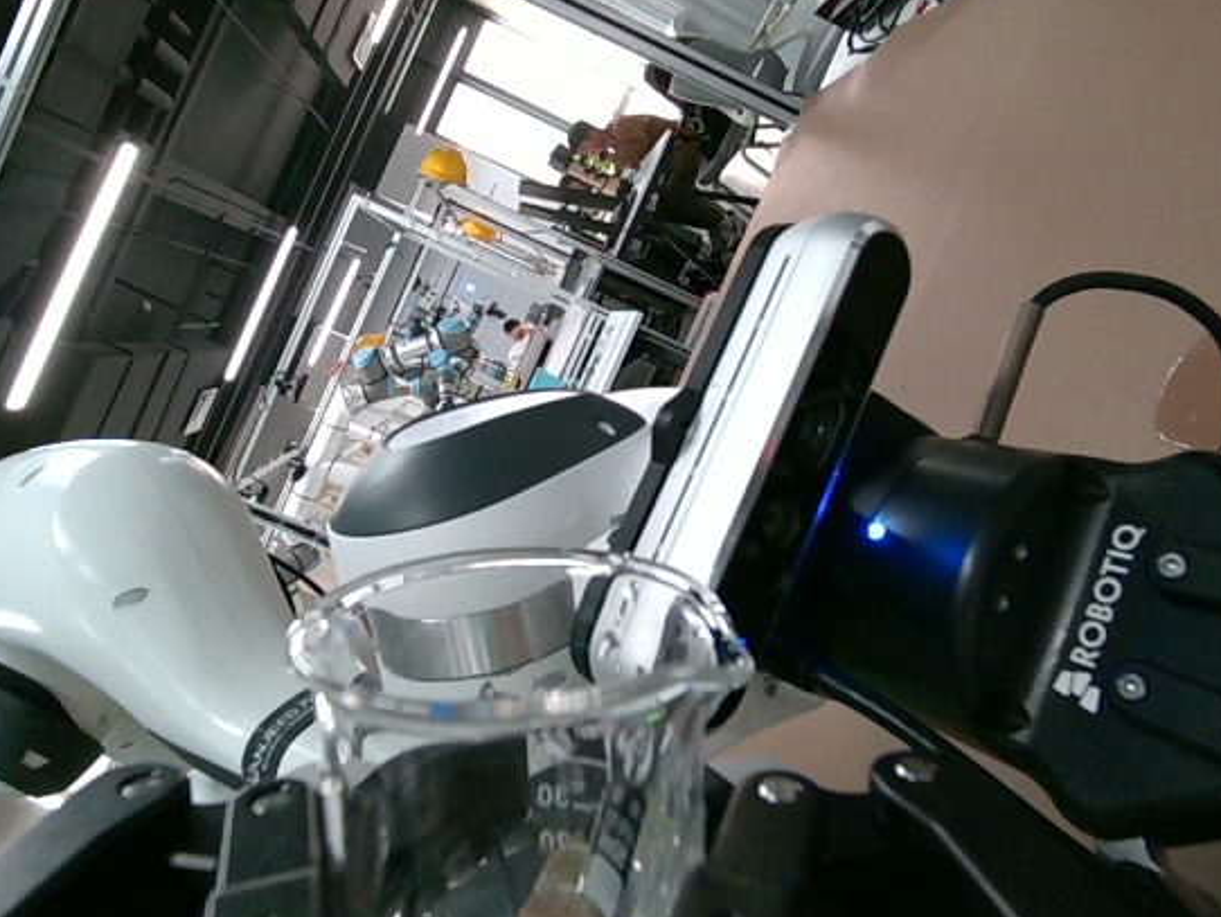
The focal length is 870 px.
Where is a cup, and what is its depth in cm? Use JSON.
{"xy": [519, 701], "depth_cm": 10.4}
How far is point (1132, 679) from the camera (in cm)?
17.4
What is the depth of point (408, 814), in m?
0.100
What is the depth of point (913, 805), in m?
0.096
